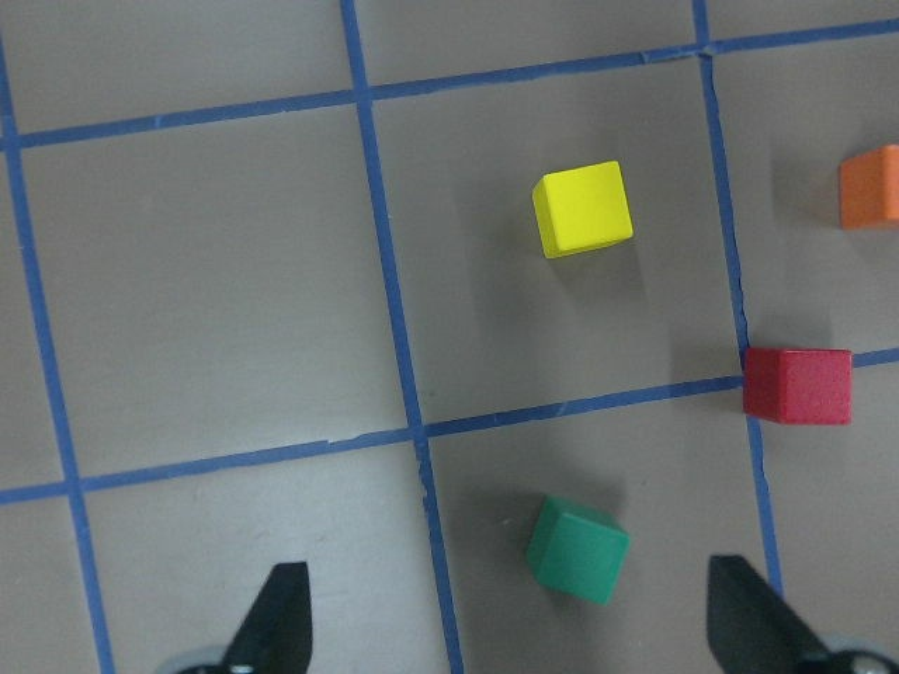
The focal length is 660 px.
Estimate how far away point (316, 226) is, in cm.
44.6
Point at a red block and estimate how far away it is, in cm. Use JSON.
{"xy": [791, 385], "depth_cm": 42.4}
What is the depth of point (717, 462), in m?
0.475
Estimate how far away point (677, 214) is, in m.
0.460
